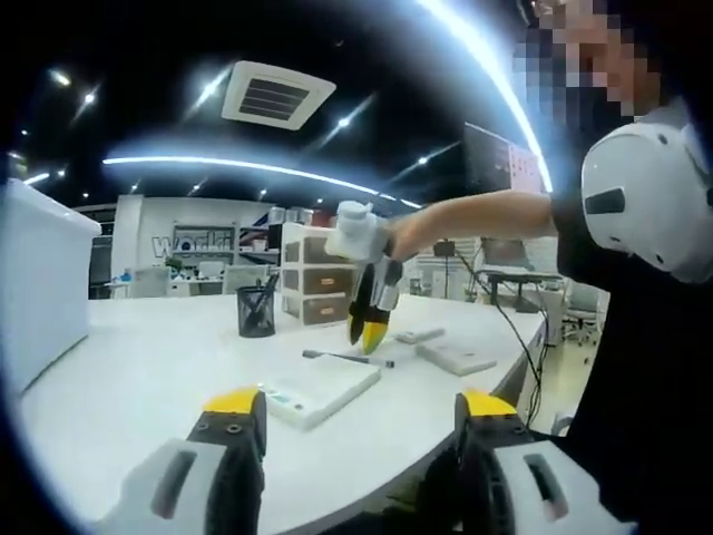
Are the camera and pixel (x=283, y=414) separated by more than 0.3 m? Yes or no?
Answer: No
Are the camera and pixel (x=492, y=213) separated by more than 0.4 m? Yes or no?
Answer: No
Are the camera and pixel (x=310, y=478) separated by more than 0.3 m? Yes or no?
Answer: No
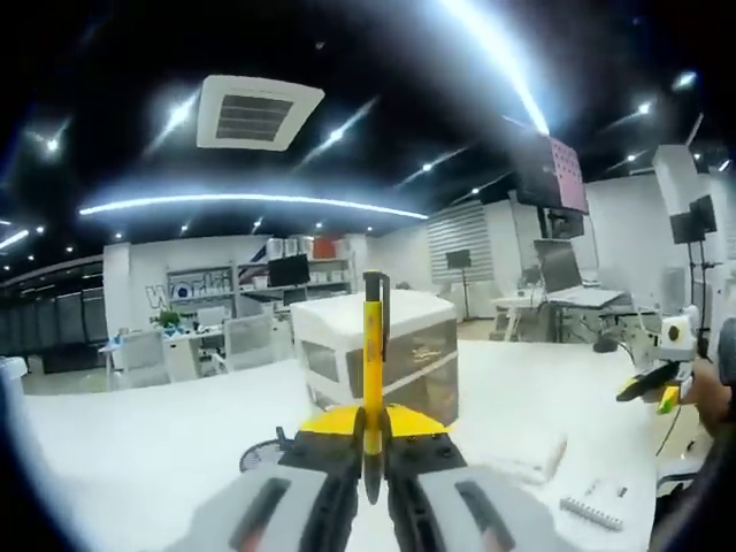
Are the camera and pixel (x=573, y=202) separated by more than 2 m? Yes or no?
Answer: No
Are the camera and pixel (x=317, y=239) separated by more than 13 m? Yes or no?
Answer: No
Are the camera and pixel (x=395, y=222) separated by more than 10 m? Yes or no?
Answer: No
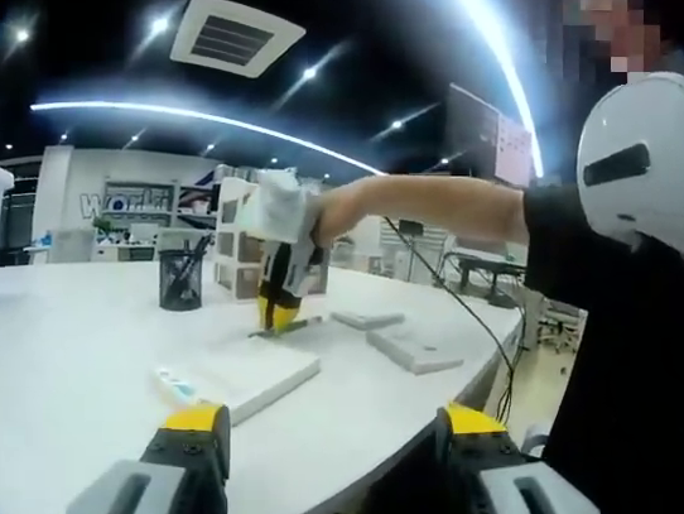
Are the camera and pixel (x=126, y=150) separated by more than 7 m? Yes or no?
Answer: No
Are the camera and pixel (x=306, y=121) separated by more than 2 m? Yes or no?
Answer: Yes
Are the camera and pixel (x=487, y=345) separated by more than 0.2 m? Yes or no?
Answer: Yes
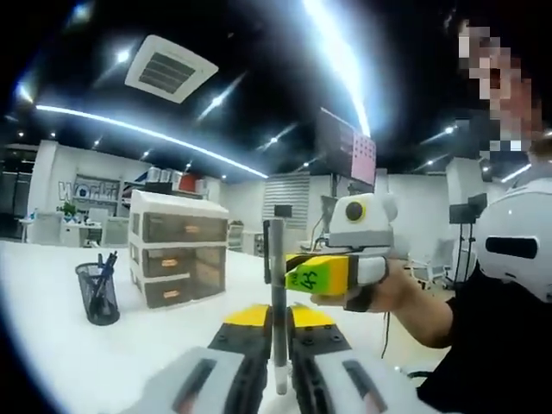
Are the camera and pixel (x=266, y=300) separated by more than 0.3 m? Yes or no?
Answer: Yes
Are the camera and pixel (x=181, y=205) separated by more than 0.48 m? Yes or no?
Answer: No
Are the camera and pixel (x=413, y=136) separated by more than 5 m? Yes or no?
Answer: No
